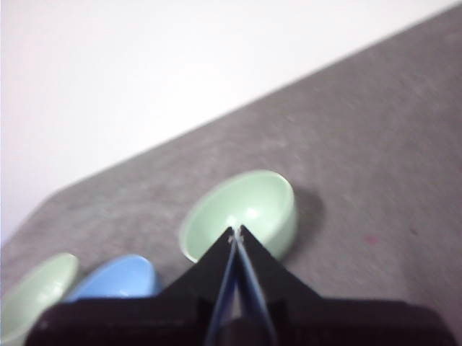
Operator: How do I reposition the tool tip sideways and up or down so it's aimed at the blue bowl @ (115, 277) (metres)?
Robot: 0.148m left / 0.195m down
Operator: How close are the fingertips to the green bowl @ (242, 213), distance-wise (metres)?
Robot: 0.286m
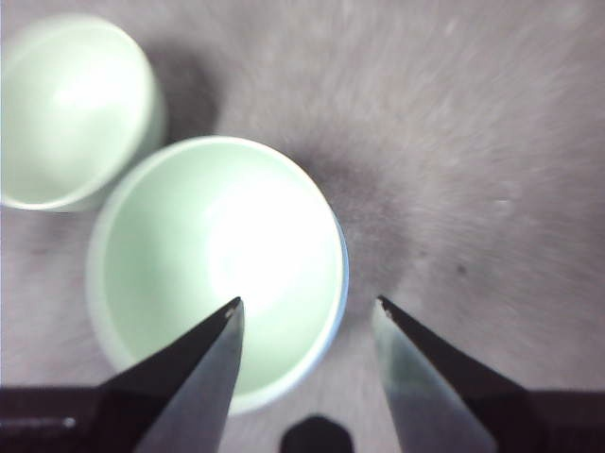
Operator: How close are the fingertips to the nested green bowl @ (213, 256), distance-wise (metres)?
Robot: 0.150m
